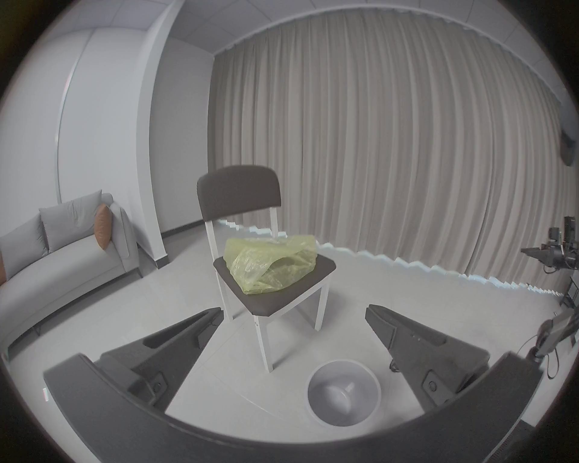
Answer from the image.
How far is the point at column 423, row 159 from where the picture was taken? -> 102.6 cm
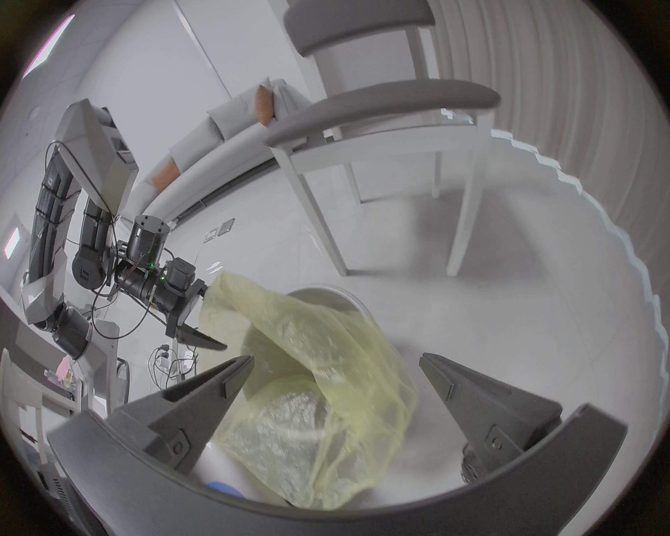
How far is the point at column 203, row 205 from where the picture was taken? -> 166.4 cm
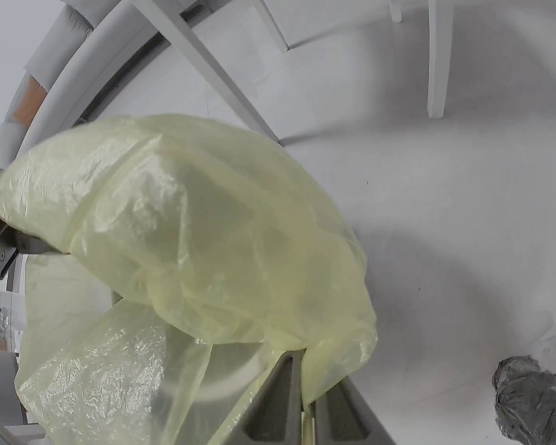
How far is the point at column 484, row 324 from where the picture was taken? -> 23.0 cm
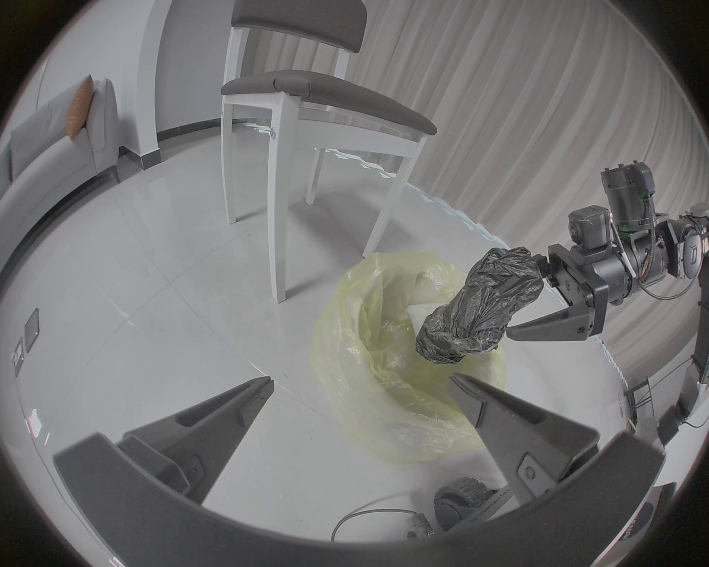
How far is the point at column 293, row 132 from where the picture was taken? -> 19.9 cm
